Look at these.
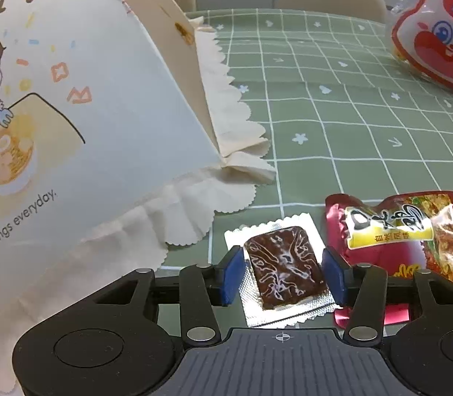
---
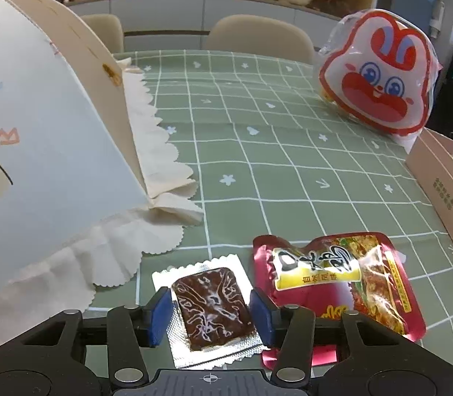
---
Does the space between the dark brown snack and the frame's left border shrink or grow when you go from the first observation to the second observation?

Shrink

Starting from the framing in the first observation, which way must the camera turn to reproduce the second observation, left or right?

Right

